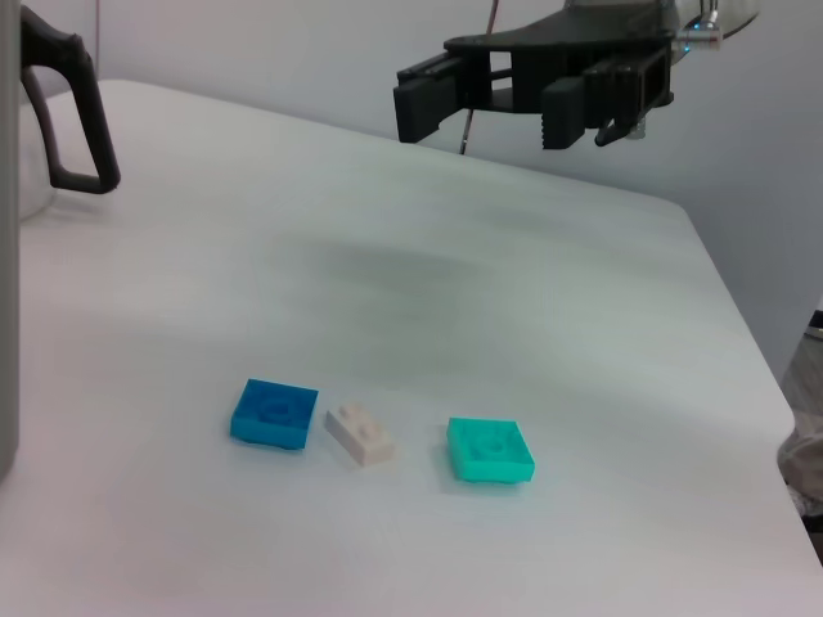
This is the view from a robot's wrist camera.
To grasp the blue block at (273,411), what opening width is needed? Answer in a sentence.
For the blue block at (273,411), the width is 31 mm.
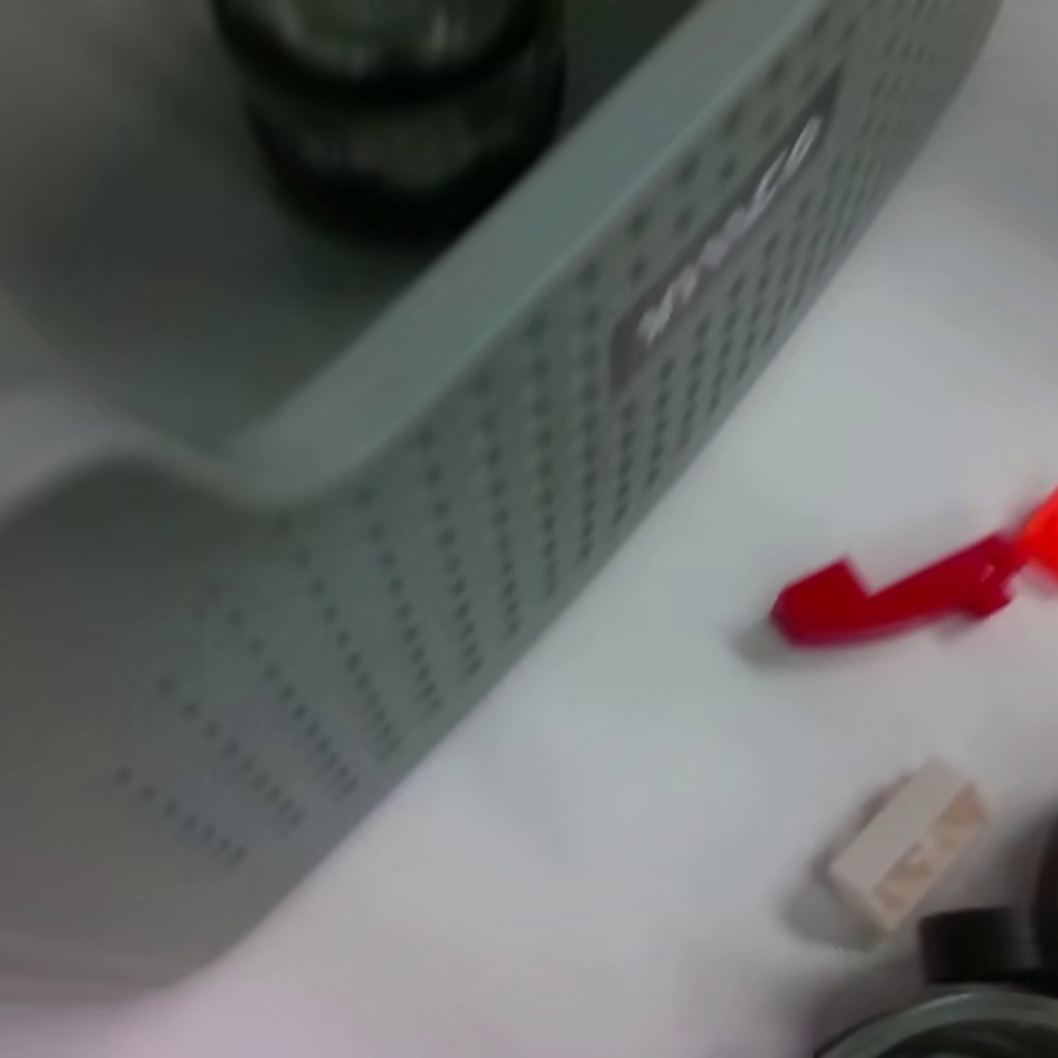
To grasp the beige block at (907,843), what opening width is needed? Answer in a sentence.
For the beige block at (907,843), the width is 17 mm.
